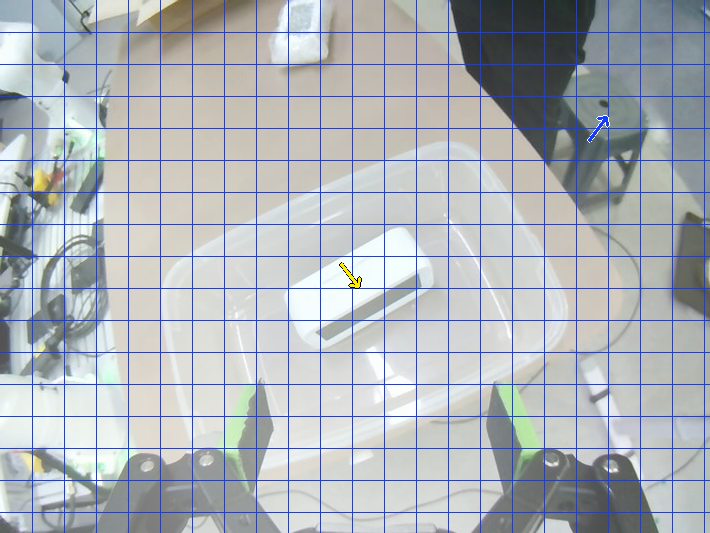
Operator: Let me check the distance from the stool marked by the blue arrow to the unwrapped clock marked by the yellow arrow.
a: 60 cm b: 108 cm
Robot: b: 108 cm
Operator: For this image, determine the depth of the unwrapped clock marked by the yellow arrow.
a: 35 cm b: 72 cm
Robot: a: 35 cm
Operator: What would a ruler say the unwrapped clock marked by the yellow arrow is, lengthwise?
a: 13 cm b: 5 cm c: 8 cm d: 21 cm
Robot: a: 13 cm
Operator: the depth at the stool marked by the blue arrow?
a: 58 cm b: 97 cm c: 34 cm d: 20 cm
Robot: b: 97 cm
